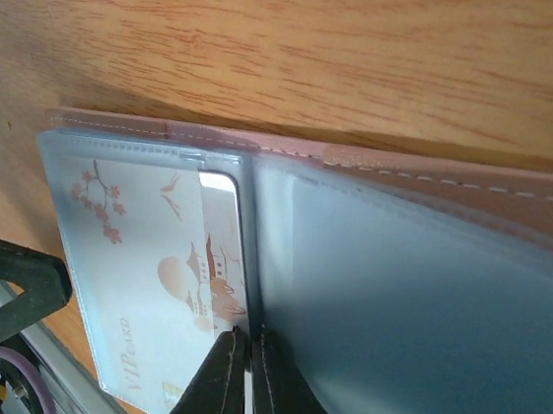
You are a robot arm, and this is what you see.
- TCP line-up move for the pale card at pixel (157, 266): 24 mm left, 17 mm up
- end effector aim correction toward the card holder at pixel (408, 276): 26 mm right, 35 mm up
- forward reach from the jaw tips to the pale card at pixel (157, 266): 12 mm
